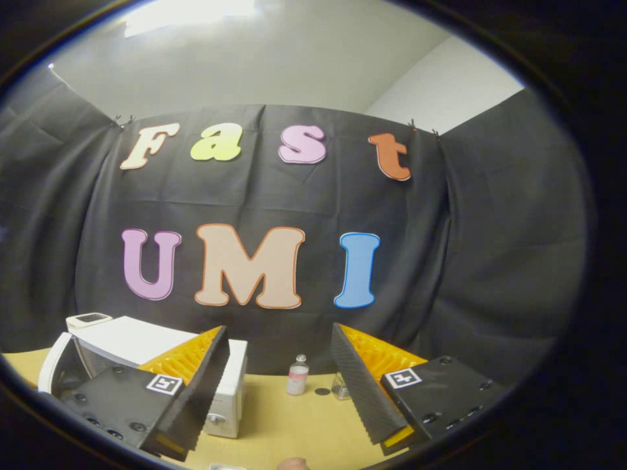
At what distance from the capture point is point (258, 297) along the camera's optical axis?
25.57 inches

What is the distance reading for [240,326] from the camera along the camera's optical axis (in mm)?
621

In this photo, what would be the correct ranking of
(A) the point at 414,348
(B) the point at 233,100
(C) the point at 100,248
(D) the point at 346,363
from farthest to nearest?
(B) the point at 233,100 → (A) the point at 414,348 → (C) the point at 100,248 → (D) the point at 346,363

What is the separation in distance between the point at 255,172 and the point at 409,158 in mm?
697

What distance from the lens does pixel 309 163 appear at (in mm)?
766

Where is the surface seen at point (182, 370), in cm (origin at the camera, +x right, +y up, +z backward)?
(-5.8, -7.5, -6.4)

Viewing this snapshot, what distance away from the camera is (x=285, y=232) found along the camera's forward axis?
701 mm

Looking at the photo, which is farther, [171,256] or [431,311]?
[431,311]

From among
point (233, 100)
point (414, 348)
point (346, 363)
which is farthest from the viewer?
point (233, 100)

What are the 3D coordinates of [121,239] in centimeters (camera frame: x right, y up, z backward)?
(-73.2, -1.4, -54.9)

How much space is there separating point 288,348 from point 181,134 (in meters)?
1.096

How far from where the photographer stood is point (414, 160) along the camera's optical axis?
0.841 metres

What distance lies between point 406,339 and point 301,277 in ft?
1.927

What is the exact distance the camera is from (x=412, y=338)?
748mm

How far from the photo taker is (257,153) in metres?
0.731

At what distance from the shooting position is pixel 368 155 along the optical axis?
31.72 inches

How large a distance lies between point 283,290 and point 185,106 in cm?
216.3

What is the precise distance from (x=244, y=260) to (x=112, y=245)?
568 millimetres

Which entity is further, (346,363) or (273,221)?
(273,221)

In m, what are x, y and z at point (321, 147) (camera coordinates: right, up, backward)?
(0.044, 0.407, -0.787)

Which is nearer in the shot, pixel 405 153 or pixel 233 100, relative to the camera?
pixel 405 153

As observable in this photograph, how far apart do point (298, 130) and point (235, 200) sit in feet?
1.443

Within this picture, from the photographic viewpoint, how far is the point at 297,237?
705 mm
